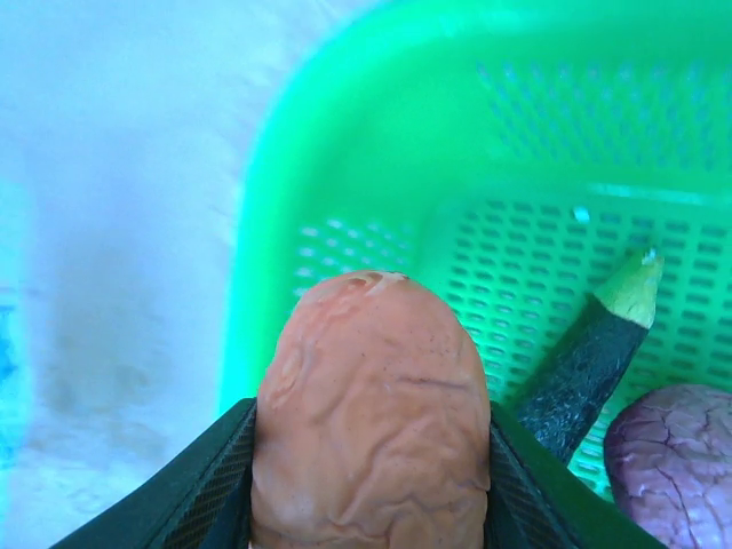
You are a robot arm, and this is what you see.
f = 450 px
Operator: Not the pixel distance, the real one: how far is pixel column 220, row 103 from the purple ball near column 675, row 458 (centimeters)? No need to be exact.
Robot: 28 centimeters
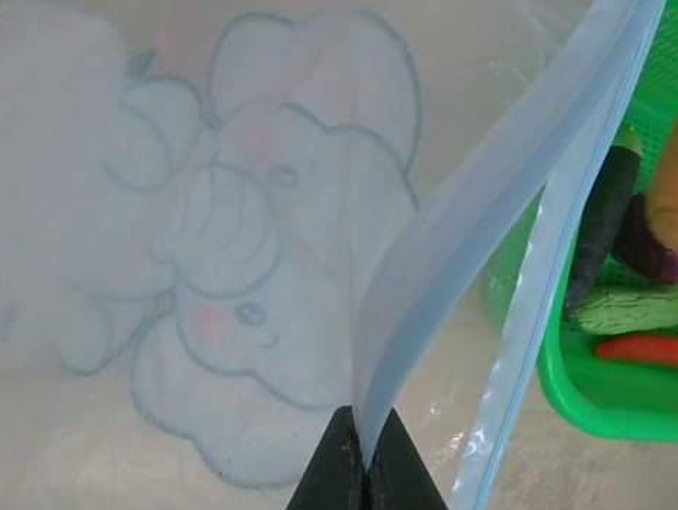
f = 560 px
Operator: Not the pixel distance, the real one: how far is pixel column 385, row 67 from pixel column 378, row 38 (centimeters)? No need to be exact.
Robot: 2 centimeters
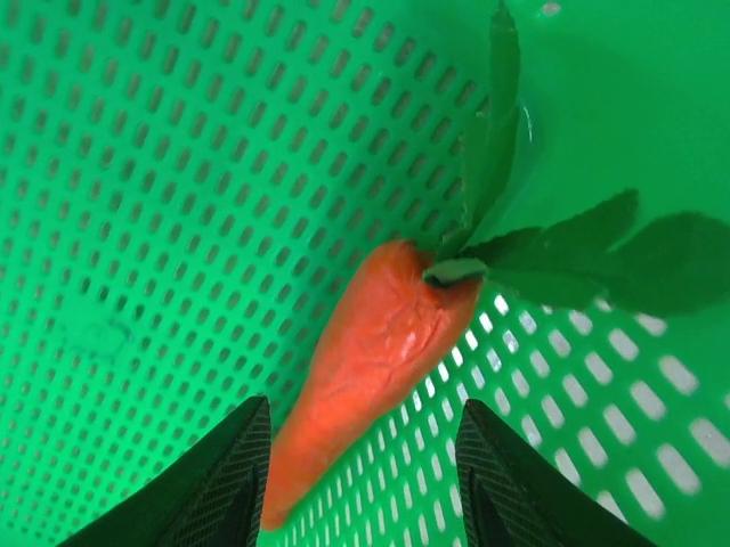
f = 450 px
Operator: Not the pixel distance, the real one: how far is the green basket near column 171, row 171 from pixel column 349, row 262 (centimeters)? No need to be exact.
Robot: 6 centimeters
